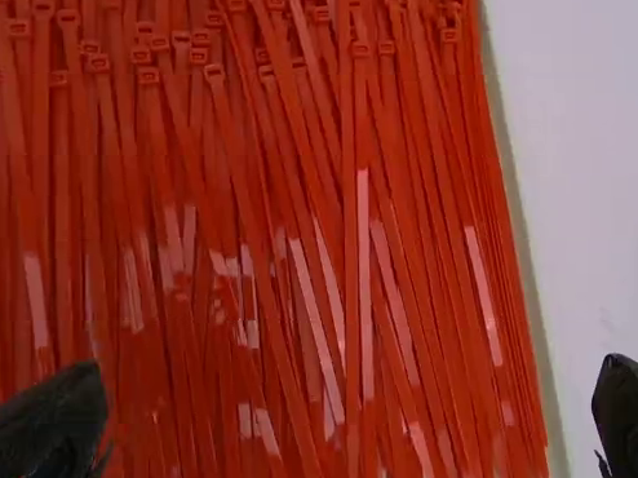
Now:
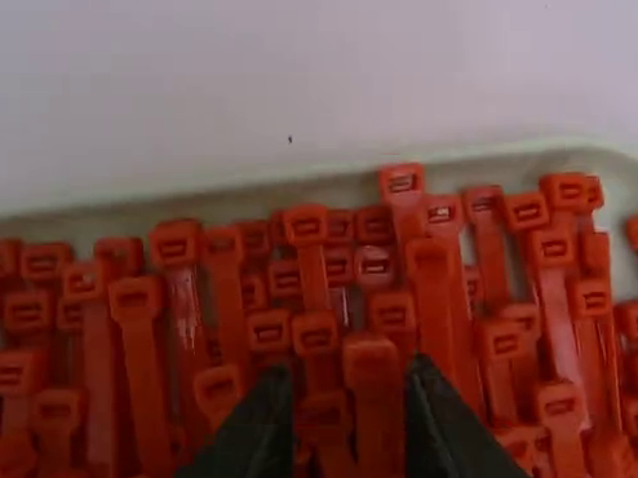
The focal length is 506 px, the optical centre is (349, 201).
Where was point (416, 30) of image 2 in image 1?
out of view
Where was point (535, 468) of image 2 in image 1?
[401, 11]
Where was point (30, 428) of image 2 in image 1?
out of view
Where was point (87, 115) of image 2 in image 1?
out of view
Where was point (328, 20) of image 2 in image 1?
out of view
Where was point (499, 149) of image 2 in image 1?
out of view
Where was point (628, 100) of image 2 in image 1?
out of view
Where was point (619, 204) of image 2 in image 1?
out of view
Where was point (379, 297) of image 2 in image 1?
out of view
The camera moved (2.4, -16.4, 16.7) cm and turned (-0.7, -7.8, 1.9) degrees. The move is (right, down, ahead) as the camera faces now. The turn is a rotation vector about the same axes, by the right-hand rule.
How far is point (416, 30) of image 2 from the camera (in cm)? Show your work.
Same point in image 1: out of view, so can't triangulate
Depth ≈ 13.5 cm
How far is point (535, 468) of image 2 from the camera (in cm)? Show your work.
Same point in image 1: (401, 11)
Lens distortion: small
Without the rotation = (401, 11) rotated by (0.7, 7.8, -1.9) degrees = (466, -3)
Disparity in y = -3 - 468 = -471 px
Pixels from centre = -3 - 201 = -204 px
Depth = (focal length * move down - pixels from centre * move ahead) / disparity = (506 * (-16.4) - (-204) * 16.7) / (-471) = (-8298.4 - (-3406.8)) / (-471) = -4891.6 / (-471) = 10.4 cm
